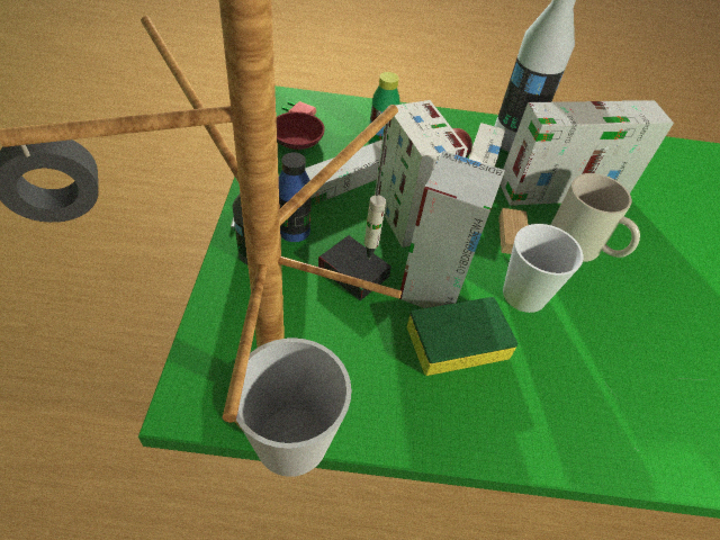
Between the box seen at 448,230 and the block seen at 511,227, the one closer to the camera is the box.
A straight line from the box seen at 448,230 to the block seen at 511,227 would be 9.1 in long.
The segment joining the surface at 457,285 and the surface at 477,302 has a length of 1.8 in.
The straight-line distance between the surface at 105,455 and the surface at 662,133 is 56.6 in.
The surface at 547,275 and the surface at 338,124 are 18.9 in apart.
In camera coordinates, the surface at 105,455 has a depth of 55.7 in.
